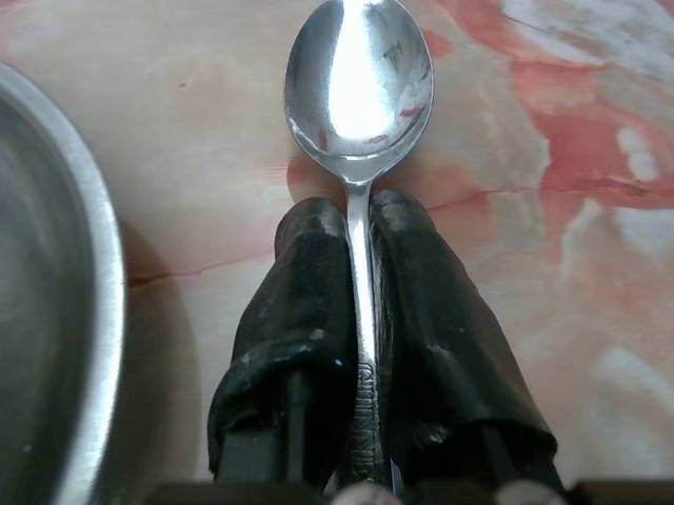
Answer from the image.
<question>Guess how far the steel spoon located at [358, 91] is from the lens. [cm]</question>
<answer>11</answer>
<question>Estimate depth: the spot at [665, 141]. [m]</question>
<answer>0.14</answer>
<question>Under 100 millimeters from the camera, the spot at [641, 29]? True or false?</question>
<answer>False.</answer>
